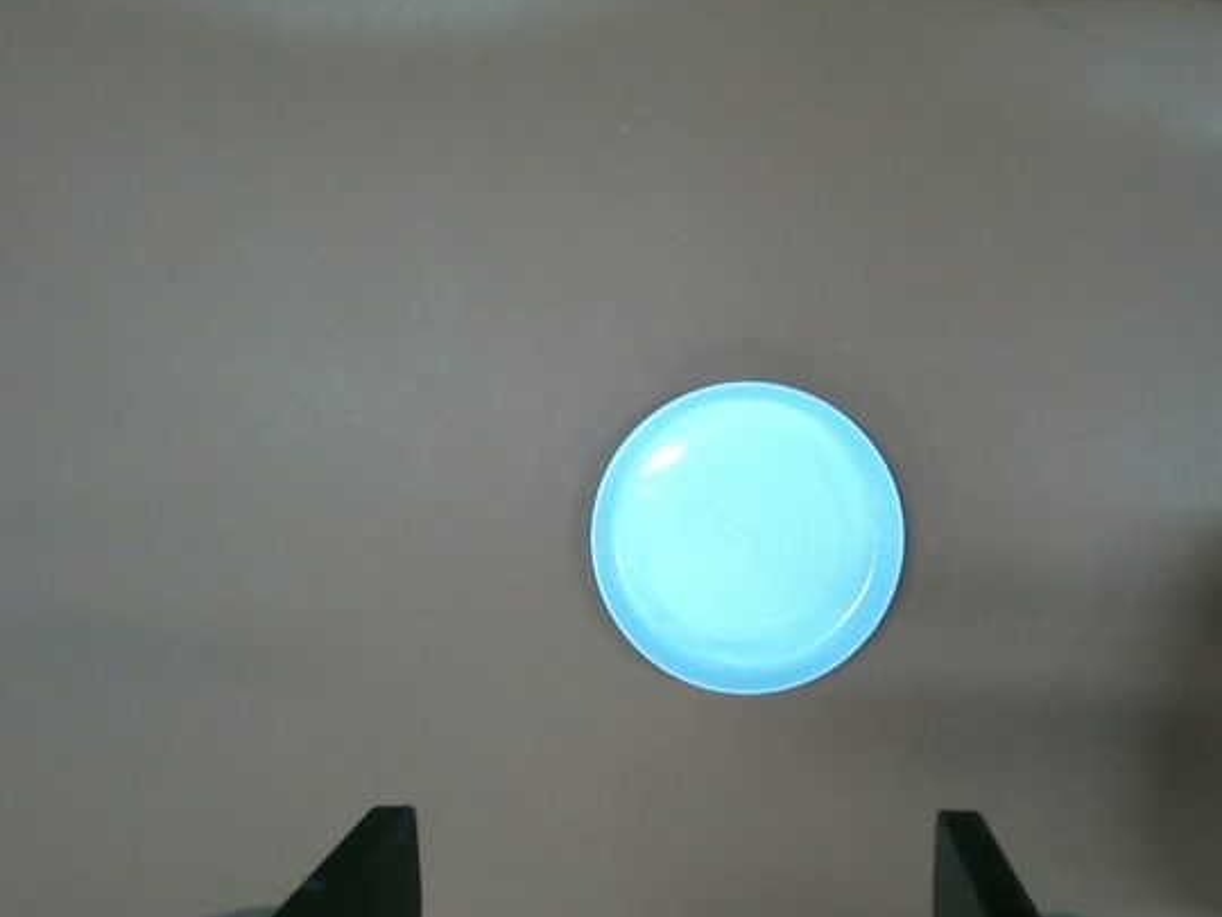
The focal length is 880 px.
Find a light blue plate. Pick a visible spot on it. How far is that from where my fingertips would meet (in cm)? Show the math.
Where the fingertips would meet: at (676, 859), depth ≈ 16.4 cm
Light blue plate: at (747, 508), depth ≈ 53.3 cm
Ahead = object depth − fingertip depth = 53.3 − 16.4 = 36.9 cm
Right of the fingertips ≈ 2.0 cm
Down from the fingertips ≈ -7.4 cm
Straight-line distance = √(ahead² + right² + down²) = √(36.9² + 2.0² + (-7.4)²) = 37.7 cm
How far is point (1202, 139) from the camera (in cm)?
52.4
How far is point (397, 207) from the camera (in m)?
0.532
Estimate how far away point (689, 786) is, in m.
0.547
